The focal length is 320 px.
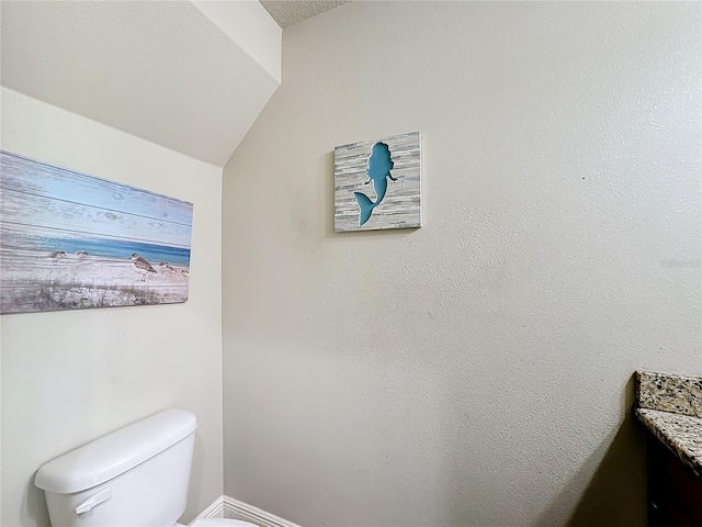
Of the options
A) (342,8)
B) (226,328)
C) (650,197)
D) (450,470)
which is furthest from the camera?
(226,328)

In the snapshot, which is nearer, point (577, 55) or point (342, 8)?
point (577, 55)

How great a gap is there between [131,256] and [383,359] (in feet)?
3.42

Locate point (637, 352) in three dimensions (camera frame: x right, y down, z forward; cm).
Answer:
(85, 26, 95)

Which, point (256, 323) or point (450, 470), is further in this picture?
point (256, 323)

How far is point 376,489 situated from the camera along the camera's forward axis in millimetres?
1283

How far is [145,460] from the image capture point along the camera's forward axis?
106 centimetres

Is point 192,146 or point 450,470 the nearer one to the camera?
point 450,470

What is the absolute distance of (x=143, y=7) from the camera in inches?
39.3

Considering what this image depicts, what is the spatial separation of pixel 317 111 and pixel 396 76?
37 centimetres

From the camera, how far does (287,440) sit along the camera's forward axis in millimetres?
1462

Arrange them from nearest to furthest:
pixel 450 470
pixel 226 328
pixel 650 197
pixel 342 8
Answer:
pixel 650 197 → pixel 450 470 → pixel 342 8 → pixel 226 328

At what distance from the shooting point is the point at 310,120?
1436mm

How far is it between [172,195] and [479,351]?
1.39 m

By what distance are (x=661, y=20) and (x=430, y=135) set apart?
0.71m

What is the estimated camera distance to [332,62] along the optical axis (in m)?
1.40

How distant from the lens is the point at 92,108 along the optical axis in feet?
3.61

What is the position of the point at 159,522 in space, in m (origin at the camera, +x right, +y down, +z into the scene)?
(-0.66, 0.89, 1.11)

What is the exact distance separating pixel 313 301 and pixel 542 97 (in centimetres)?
113

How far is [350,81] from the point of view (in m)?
1.36

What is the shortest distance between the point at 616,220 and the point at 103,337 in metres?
1.74

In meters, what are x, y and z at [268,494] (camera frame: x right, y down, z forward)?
(-0.39, 1.08, 1.50)

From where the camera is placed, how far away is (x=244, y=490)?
61.5 inches
